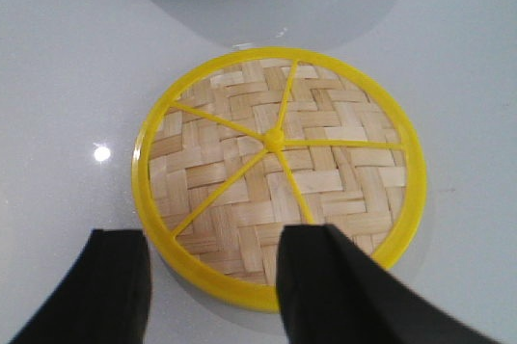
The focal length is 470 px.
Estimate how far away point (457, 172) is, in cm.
37.3
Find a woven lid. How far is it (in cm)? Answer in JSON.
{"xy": [269, 139], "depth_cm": 34.9}
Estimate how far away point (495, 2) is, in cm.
45.7
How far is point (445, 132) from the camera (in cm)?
39.2
